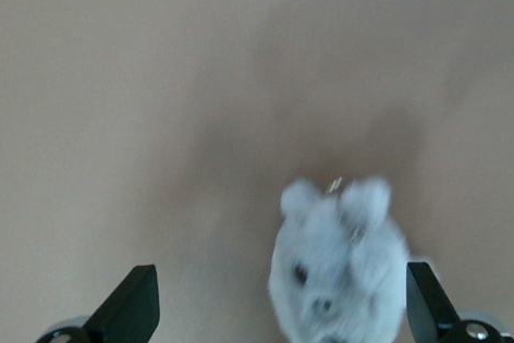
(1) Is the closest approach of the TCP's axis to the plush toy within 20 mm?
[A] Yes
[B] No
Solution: B
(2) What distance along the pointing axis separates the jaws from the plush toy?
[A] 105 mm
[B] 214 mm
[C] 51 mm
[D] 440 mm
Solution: C
